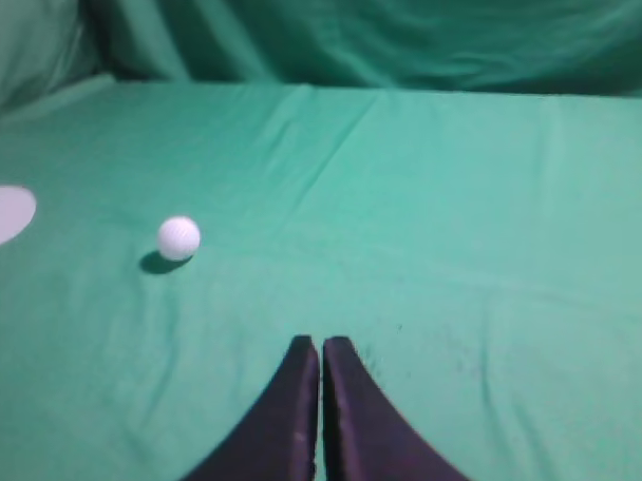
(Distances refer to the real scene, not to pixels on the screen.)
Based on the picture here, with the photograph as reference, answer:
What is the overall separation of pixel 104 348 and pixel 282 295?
15.2cm

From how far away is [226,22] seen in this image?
2.761 feet

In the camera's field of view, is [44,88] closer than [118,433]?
No

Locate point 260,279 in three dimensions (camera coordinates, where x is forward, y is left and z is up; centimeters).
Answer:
(46.9, 5.5, -3.5)

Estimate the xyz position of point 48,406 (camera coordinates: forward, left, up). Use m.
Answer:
(0.395, 0.204, -0.124)

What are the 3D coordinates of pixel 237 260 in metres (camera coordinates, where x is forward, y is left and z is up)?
(0.496, 0.080, -0.019)

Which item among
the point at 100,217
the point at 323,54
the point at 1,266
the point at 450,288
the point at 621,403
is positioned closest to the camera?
the point at 621,403

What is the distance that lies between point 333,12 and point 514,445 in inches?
25.65

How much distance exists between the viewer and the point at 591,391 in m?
0.34

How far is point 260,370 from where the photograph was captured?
0.39 meters

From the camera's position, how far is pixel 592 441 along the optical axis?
31.3cm

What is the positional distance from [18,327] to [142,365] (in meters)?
0.14

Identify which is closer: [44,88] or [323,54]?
[323,54]

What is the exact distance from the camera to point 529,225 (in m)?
0.47

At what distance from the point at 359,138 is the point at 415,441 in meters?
0.59

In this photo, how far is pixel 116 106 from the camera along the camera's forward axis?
87.5 cm

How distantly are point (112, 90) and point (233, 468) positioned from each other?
0.99m

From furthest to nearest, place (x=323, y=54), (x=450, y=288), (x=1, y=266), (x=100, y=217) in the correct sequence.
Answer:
(x=323, y=54), (x=100, y=217), (x=1, y=266), (x=450, y=288)

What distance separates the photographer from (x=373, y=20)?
2.455 ft

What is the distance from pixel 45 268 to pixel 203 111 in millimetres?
361

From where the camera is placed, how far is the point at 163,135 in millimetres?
748

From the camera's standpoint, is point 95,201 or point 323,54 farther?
point 323,54

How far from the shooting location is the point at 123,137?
0.77 meters
